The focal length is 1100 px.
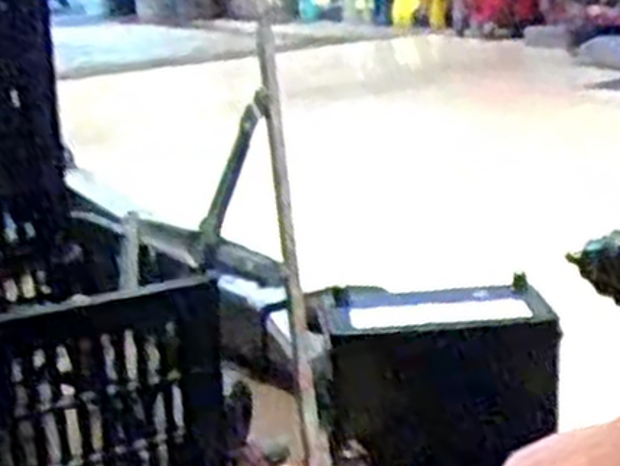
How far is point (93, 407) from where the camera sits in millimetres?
1008

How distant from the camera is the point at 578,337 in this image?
1.101m

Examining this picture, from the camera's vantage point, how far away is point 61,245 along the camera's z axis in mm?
1090

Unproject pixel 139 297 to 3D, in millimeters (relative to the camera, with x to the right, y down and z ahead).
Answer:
(-150, 57, 983)

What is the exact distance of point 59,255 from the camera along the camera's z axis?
3.571ft

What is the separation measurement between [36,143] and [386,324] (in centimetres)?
38.0

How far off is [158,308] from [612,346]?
0.450m

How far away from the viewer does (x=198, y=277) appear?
1002 millimetres

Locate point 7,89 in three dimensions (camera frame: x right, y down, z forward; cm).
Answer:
(-27.1, -12.8, 102.2)

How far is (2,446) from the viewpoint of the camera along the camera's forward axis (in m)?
0.954

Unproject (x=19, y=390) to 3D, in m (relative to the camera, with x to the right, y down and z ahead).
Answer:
(-0.251, 0.136, 0.962)

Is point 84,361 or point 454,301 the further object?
point 454,301

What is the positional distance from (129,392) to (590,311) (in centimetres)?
45.9

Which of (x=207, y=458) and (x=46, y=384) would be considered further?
(x=207, y=458)

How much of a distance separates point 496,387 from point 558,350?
0.074 m

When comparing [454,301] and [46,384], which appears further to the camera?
[454,301]

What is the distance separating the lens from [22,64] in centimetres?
103.3

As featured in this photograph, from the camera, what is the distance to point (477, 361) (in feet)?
3.636

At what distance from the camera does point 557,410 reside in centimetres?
111.4

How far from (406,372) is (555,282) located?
0.577 ft

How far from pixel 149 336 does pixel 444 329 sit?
0.297 m
